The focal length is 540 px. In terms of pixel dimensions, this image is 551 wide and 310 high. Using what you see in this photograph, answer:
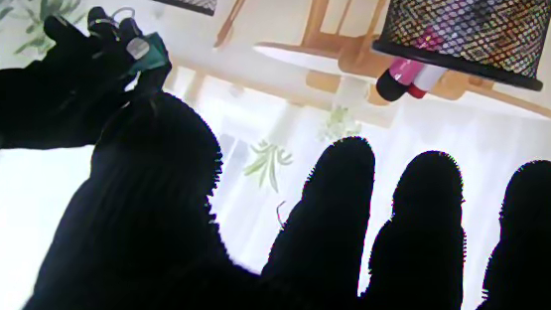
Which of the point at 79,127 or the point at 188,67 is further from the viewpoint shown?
the point at 188,67

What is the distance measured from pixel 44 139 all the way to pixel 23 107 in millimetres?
28

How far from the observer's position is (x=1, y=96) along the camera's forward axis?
1.474 feet

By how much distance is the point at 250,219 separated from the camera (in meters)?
0.67

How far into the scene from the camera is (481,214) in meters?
0.49

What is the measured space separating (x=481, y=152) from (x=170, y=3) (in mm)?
310

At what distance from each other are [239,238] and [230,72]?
9.34 inches

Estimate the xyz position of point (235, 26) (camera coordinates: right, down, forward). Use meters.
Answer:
(-0.054, -0.185, 0.795)

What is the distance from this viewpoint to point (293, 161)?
2.144 feet

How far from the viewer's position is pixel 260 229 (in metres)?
0.66

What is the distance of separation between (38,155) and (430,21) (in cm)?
85.5

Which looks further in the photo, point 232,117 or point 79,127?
point 232,117

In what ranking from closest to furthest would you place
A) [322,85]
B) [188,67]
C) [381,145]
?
[381,145] < [322,85] < [188,67]

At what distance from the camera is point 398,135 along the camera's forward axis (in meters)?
0.56

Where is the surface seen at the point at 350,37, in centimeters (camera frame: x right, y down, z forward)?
(9.1, -14.2, 64.7)

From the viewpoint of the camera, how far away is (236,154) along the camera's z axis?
2.378 ft

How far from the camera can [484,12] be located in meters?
0.23

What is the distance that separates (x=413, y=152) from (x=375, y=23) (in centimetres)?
17.5

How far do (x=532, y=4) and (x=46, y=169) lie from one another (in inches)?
34.08

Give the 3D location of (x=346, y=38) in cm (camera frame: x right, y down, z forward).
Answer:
(8.6, -14.1, 64.8)

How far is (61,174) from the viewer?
938 mm

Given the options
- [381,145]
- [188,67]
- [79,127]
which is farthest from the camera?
[188,67]

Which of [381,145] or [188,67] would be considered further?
[188,67]
